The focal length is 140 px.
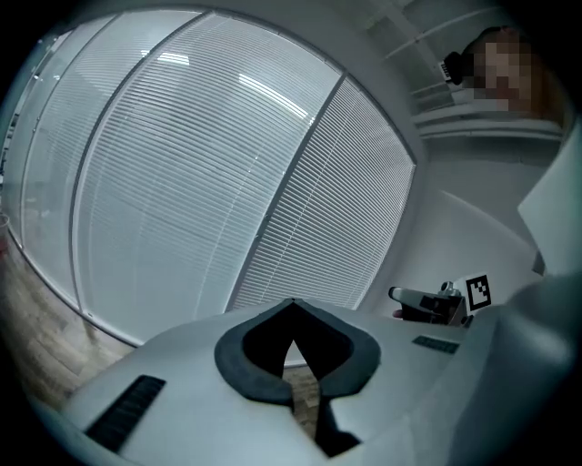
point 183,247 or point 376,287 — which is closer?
point 183,247

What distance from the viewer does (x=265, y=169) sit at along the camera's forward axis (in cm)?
62.6

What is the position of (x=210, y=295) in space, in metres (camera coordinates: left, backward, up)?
(0.439, -0.650, -0.341)

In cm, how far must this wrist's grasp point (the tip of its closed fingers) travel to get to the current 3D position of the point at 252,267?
63.9

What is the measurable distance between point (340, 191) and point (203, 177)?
742 millimetres

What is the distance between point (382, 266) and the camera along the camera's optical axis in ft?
3.551

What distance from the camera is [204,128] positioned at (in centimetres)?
47.6

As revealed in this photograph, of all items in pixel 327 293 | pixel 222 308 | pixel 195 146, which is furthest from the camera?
pixel 327 293

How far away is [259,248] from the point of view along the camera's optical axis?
0.693 m

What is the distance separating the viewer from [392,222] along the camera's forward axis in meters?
1.037

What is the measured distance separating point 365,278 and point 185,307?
1303 mm

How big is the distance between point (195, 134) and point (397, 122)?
4.832ft

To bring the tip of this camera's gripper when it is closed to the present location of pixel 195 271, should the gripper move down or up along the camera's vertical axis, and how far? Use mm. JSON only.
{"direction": "down", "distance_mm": 143}

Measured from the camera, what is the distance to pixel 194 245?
57.9 centimetres

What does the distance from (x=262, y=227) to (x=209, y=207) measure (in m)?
0.270

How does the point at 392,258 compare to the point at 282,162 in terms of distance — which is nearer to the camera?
the point at 282,162

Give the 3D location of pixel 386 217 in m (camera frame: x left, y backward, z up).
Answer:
(-0.791, -0.994, 0.124)

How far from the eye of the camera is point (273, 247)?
718 millimetres

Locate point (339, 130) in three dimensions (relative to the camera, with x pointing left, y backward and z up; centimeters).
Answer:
(-29.9, -70.2, 62.9)

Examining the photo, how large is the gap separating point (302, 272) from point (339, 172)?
649mm

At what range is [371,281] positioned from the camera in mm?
1087

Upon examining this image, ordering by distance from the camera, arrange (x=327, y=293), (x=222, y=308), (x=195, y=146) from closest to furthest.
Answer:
1. (x=195, y=146)
2. (x=222, y=308)
3. (x=327, y=293)

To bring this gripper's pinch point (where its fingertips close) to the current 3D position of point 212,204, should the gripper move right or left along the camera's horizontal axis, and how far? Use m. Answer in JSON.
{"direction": "left", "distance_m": 0.370}

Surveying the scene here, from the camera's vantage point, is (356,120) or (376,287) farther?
(376,287)

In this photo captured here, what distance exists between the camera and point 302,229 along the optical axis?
0.755m

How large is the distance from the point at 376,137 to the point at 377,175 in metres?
0.290

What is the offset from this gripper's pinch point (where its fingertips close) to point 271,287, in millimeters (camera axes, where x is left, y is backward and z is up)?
(122, -656, -264)
